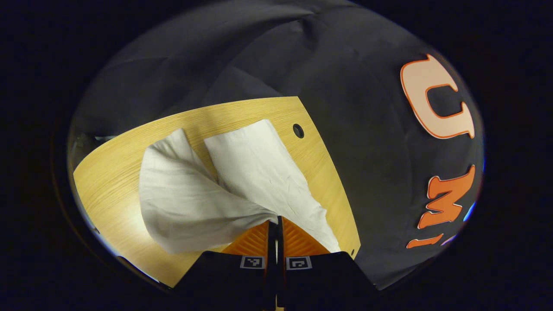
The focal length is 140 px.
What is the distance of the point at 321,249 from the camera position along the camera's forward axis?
0.243ft

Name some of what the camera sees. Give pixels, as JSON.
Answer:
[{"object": "white trousers", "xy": [242, 181]}]

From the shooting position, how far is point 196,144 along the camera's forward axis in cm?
20.8
